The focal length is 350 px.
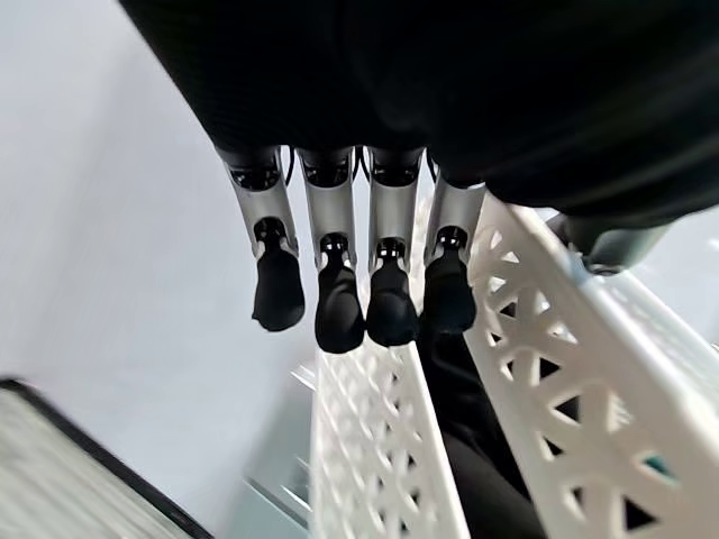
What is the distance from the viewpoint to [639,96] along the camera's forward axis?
60mm

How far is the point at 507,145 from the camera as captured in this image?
7.5cm

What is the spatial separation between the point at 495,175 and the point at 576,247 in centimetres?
7.2

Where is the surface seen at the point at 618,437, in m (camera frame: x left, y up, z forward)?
(-0.083, -0.048, 0.115)

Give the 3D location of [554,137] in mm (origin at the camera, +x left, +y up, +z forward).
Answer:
(-38, 31, 71)

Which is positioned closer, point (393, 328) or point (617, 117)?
point (617, 117)

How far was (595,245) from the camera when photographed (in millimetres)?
123

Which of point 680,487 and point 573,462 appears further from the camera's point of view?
point 573,462

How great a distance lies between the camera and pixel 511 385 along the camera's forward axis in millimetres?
154

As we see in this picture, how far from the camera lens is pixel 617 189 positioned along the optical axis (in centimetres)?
8.0

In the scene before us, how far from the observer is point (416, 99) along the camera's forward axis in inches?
2.81

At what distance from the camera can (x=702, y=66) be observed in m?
0.05

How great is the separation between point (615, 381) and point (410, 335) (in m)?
0.07

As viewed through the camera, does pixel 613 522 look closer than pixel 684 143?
No

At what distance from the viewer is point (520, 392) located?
0.15 metres
